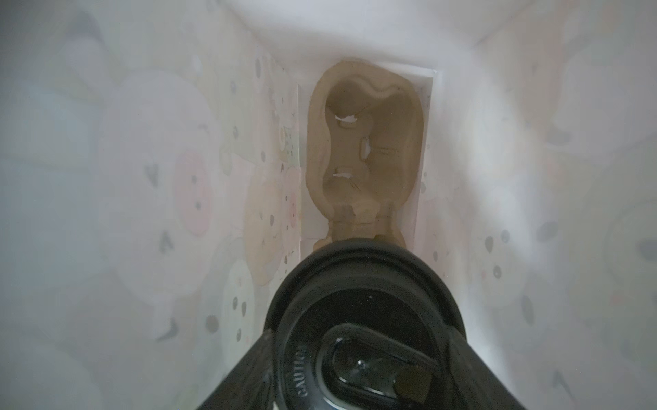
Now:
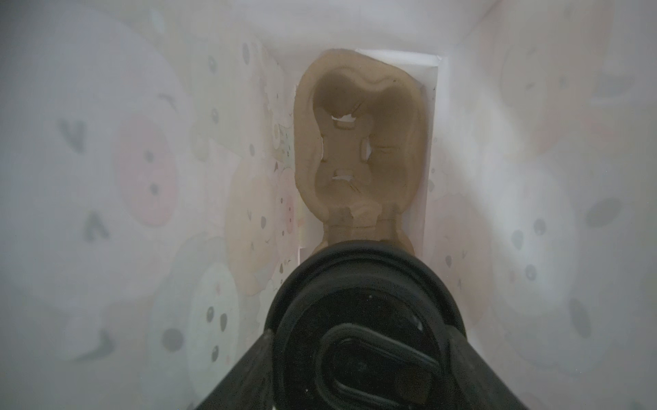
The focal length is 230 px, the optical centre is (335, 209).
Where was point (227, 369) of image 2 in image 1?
[235, 359]
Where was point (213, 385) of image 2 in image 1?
[223, 374]
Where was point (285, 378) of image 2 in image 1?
moved
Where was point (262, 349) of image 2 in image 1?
on the gripper
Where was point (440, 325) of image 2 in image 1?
on the gripper
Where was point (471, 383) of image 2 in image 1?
on the gripper
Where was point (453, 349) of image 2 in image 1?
on the gripper
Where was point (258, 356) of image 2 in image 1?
on the gripper
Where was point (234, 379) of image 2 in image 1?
on the gripper
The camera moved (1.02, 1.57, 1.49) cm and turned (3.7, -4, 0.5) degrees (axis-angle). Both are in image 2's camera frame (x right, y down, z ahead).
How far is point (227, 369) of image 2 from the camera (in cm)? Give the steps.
Match in image 1: (235, 359)
Lens distortion: small, but non-square pixels can throw off triangulation
Depth ≈ 15.3 cm
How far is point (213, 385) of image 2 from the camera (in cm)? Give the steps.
Match in image 1: (223, 374)
Lens distortion: small, but non-square pixels can throw off triangulation
Depth ≈ 14.1 cm
